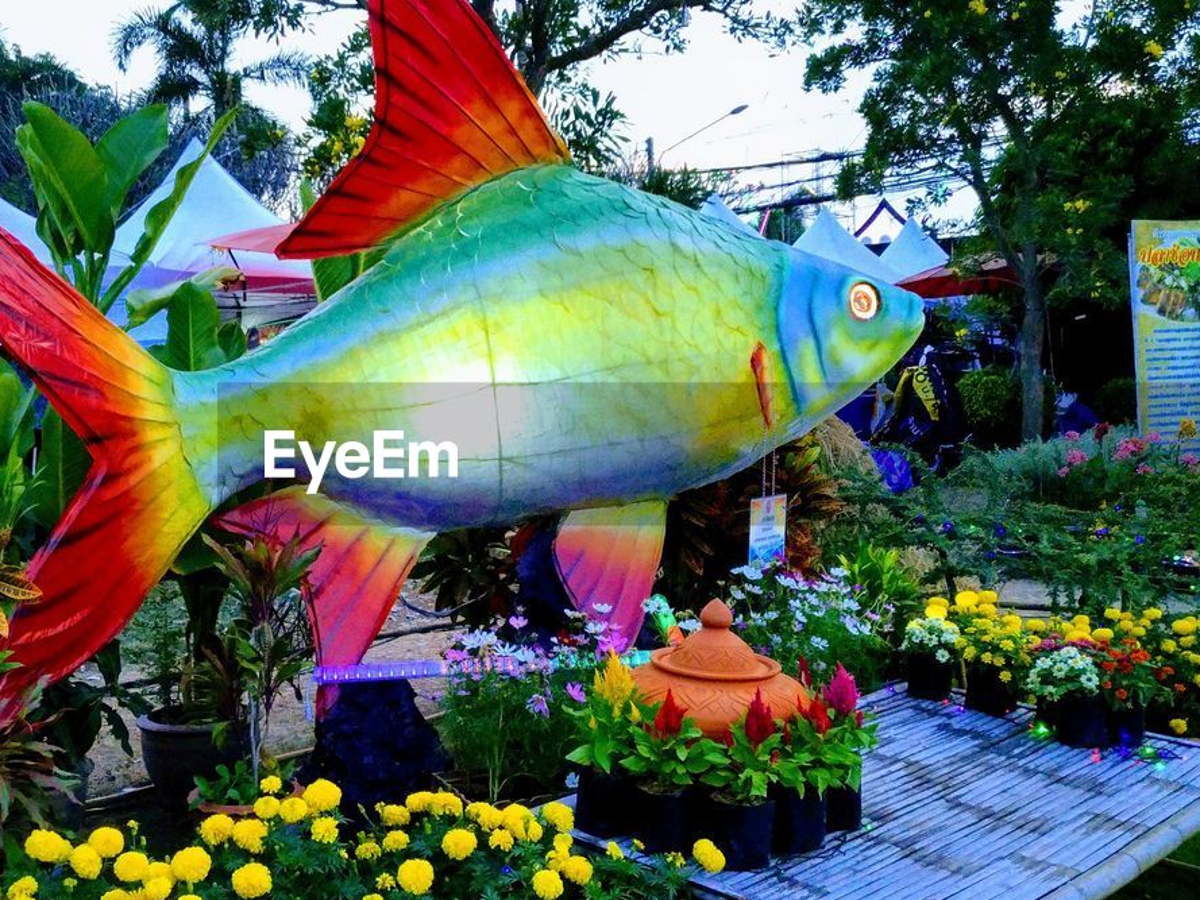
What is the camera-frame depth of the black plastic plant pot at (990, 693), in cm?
367.2
